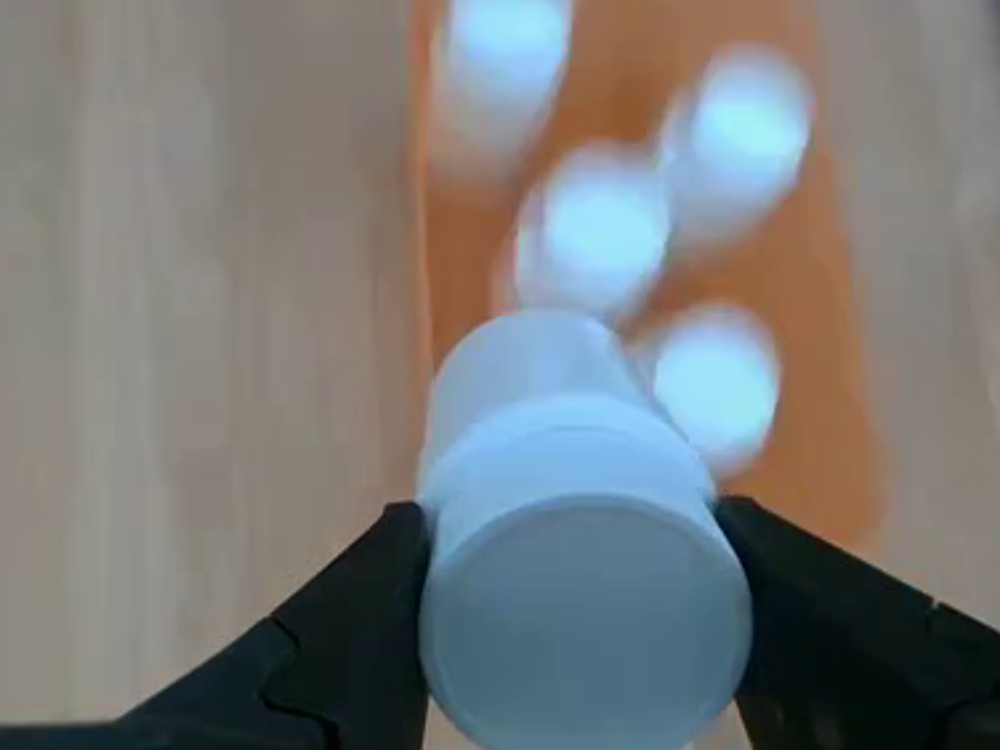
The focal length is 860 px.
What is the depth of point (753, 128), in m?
0.25
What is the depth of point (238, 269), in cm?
28.5
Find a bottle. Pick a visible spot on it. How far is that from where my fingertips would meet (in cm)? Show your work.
Where the fingertips would meet: pixel (563, 529), depth ≈ 11.0 cm
Bottle: pixel (503, 41), depth ≈ 24.1 cm
Ahead = object depth - fingertip depth = 24.1 - 11.0 = 13.1 cm
Right of the fingertips ≈ -0.4 cm
Down from the fingertips ≈ -11.4 cm
Distance = √(ahead² + right² + down²) = √(13.1² + (-0.4)² + (-11.4)²) = 17.4 cm
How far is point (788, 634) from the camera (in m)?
0.08
